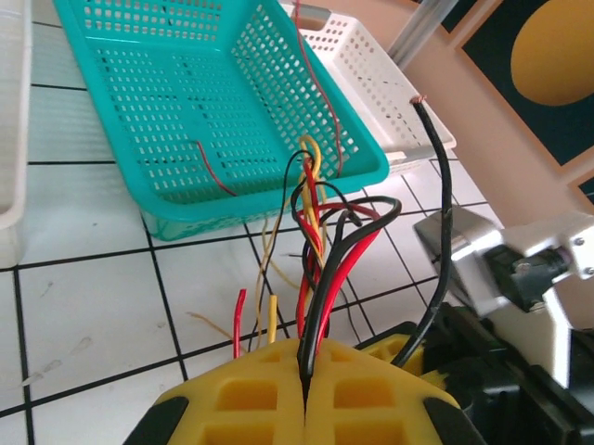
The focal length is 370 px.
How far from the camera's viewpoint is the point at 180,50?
0.489 m

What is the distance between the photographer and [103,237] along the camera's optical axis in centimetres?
31.5

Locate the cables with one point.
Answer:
(320, 245)

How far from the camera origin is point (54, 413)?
239 millimetres

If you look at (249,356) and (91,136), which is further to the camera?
(91,136)

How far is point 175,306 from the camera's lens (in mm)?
313

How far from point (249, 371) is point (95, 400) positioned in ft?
0.788

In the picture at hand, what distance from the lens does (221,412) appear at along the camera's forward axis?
0.061 m

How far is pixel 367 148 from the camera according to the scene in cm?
39.3

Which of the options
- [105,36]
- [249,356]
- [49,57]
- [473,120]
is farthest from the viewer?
[473,120]

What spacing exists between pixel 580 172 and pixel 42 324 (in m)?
0.760

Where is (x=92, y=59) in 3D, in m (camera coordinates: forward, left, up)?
(0.276, 0.154, 0.125)

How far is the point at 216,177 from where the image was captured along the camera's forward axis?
15.88 inches

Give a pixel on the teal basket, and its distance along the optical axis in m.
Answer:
(185, 93), 0.451 m

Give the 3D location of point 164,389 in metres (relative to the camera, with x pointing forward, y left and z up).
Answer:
(0.276, 0.099, -0.125)

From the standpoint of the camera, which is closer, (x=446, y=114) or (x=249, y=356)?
(x=249, y=356)

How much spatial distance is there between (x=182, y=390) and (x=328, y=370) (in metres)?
0.028

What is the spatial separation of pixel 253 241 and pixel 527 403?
0.279m

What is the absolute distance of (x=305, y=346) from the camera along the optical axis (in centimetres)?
7.6
